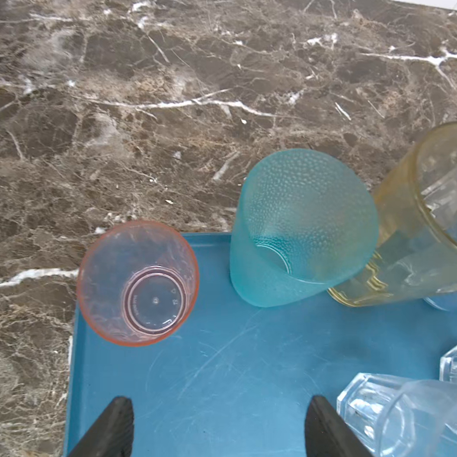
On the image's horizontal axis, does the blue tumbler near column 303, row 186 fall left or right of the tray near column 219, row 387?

right

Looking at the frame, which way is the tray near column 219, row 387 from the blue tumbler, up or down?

down

